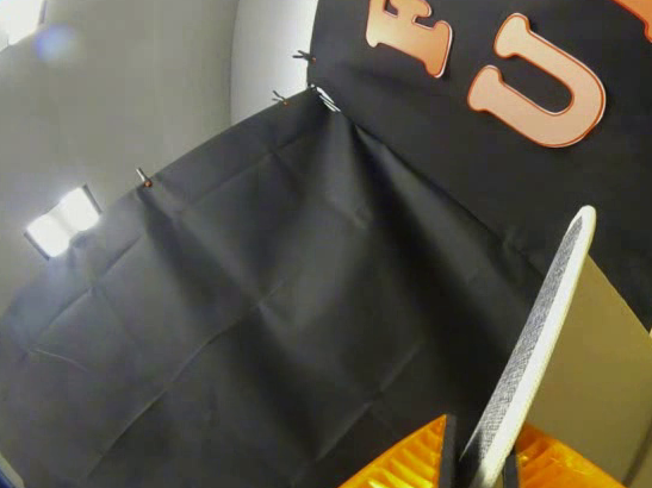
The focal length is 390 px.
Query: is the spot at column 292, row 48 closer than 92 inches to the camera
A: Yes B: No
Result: A: Yes
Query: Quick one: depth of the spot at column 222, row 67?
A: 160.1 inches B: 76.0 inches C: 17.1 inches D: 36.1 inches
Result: B: 76.0 inches
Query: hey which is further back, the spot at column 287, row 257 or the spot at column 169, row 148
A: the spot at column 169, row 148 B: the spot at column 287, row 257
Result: A: the spot at column 169, row 148
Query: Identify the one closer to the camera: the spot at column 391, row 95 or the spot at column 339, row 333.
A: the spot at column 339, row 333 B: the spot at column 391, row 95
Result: A: the spot at column 339, row 333
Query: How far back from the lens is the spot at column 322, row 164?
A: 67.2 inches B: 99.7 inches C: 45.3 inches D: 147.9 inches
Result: C: 45.3 inches
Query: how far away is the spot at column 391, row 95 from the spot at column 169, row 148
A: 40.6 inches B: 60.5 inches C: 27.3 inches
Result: B: 60.5 inches
